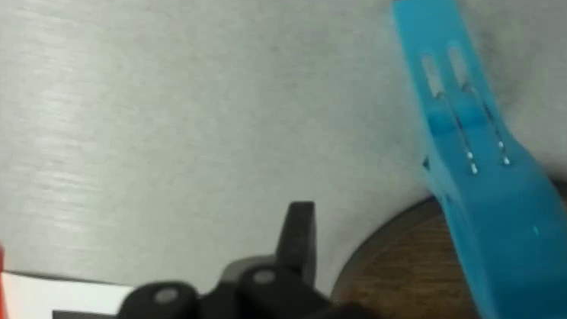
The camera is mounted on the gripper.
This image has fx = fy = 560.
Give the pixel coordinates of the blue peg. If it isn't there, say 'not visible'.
x=501, y=201
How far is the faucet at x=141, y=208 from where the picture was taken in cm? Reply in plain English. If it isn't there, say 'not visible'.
not visible
